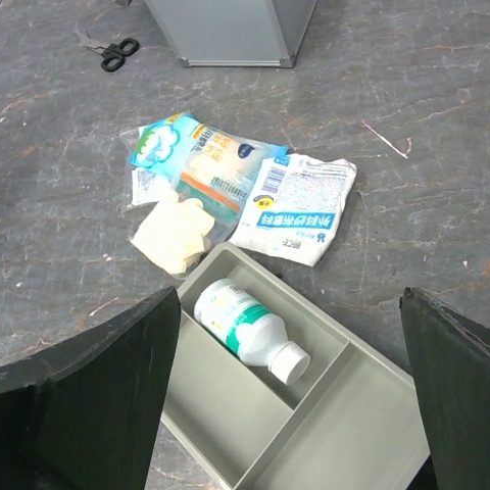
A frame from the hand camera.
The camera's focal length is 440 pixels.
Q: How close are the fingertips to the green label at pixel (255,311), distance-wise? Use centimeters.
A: 21 cm
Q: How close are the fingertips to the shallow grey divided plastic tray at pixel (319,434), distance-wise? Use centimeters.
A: 23 cm
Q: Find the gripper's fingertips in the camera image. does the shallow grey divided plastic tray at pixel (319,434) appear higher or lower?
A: lower
